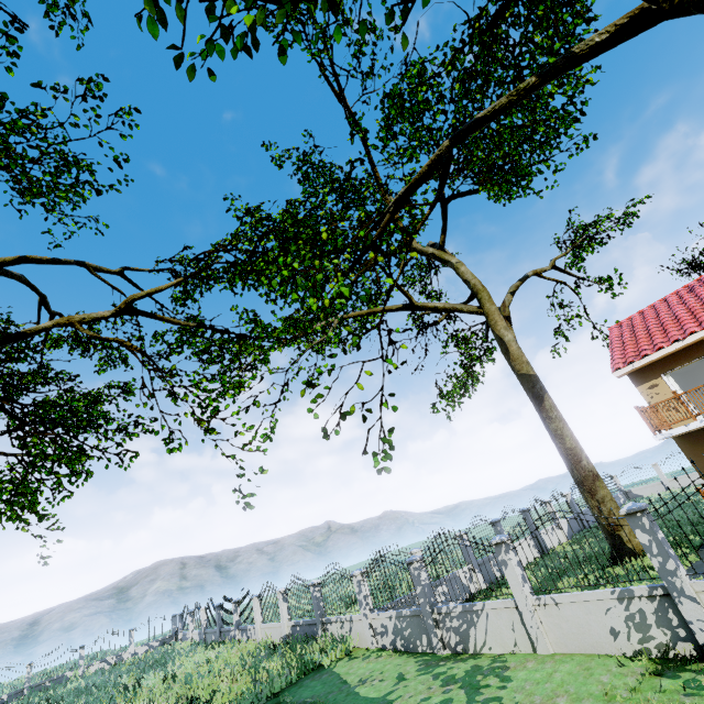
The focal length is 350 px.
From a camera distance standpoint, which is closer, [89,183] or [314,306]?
[314,306]

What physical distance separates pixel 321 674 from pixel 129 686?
12880 mm

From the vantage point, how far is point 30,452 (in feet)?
43.7

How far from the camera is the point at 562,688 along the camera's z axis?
20.3 feet

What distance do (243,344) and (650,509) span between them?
90.0ft

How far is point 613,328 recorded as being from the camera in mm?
19688

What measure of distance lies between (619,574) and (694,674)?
6.80 meters

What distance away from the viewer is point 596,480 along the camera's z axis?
1455cm

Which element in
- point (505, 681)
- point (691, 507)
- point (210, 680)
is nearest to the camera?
point (505, 681)

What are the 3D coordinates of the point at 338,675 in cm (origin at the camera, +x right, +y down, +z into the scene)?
(-40, 951, 1033)

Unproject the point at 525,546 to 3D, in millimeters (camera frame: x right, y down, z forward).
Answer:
(9436, 10574, 19172)

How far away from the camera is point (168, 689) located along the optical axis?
14672mm

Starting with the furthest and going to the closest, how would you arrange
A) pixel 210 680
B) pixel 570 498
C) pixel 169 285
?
pixel 570 498
pixel 210 680
pixel 169 285

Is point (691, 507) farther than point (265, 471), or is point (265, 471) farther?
point (691, 507)

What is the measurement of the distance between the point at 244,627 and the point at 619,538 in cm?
1942

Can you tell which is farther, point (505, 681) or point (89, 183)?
point (89, 183)

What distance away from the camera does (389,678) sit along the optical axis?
9.01 metres

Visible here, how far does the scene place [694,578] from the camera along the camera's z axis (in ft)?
32.8

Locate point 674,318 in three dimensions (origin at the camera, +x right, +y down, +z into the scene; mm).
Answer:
(14281, -1484, 15570)

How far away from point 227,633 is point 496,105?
28547mm

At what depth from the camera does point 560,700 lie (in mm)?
5855

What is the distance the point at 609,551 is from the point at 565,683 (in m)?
11.2

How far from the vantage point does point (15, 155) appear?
35.5ft
